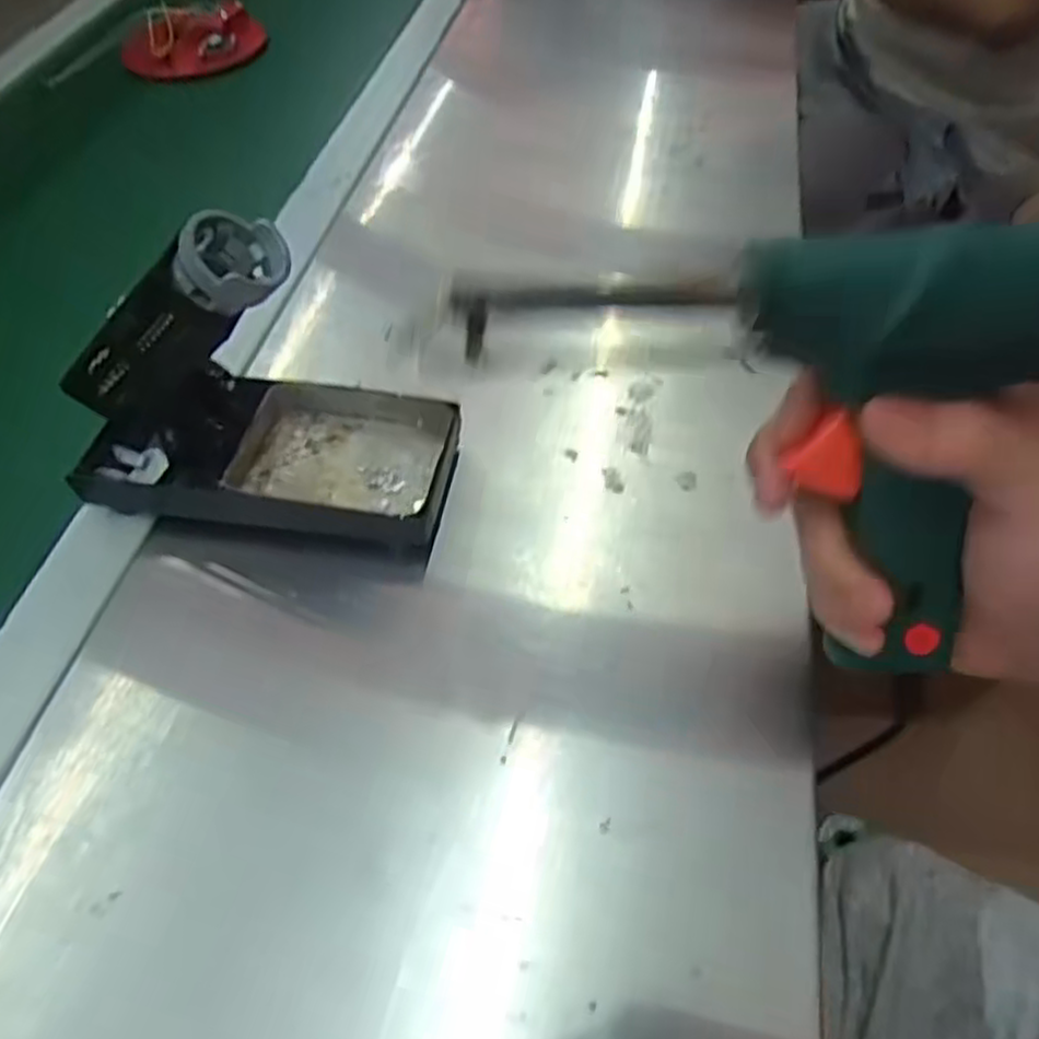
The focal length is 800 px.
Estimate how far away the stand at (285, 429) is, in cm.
34.6
